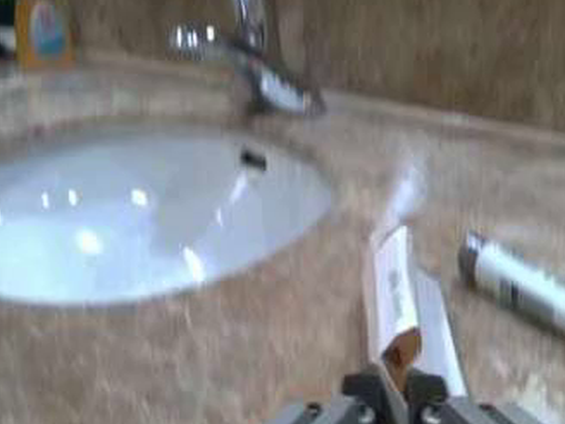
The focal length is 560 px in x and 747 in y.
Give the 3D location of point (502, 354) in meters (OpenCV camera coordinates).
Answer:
(0.113, 0.055, 0.276)

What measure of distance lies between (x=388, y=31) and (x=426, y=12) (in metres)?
0.053

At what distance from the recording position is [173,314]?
1.128 ft

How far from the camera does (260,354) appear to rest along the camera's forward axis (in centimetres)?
30.2

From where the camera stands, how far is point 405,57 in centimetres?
62.6

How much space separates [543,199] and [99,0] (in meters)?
0.853

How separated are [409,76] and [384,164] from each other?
15.4cm

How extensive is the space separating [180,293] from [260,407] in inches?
4.41

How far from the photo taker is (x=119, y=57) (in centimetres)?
102.5

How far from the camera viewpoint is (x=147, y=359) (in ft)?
1.020

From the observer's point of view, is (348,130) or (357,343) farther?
(348,130)

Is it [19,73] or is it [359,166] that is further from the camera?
[19,73]

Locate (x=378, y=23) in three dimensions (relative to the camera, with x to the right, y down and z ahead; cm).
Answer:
(11.2, -16.5, 64.2)

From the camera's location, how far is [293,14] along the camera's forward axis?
0.731 m

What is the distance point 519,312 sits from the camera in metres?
0.302

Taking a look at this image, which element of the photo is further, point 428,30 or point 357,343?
point 428,30

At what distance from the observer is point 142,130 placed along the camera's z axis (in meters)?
0.750
